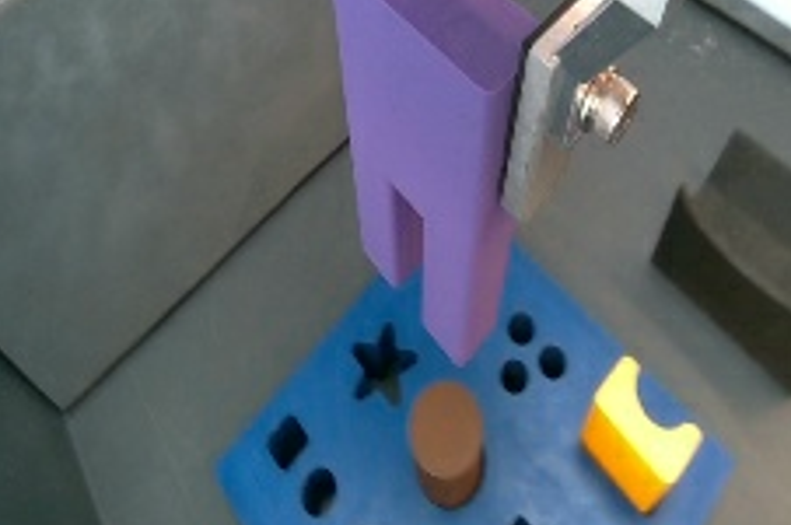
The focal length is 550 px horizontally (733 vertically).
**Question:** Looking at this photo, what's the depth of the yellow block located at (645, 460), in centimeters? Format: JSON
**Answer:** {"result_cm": 28.3}

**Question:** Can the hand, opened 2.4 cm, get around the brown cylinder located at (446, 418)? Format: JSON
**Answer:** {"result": false}

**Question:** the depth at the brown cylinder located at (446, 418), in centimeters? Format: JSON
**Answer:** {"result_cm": 30.0}

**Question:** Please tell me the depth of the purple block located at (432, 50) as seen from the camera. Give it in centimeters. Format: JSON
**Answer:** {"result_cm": 12.0}

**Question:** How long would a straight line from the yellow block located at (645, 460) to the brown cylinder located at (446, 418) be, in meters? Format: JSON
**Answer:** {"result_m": 0.105}

